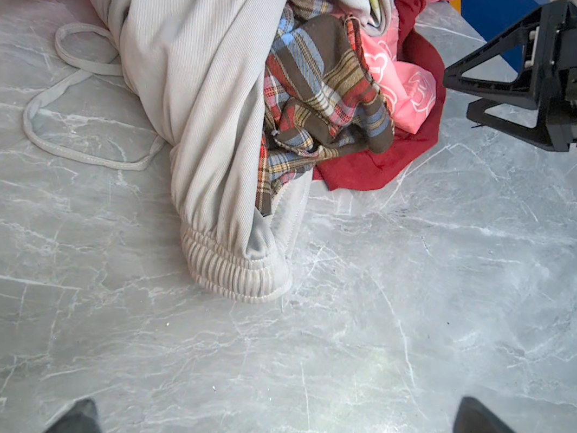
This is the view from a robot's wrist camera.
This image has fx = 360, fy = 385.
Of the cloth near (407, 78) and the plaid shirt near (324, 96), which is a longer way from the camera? the cloth
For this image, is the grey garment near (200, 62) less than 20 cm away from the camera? nope
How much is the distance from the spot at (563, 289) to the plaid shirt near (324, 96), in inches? approx. 13.0 in
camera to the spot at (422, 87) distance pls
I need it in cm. approx. 35.8 cm
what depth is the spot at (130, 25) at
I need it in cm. approx. 25.4 cm
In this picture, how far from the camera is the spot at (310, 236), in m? approx. 0.323 m
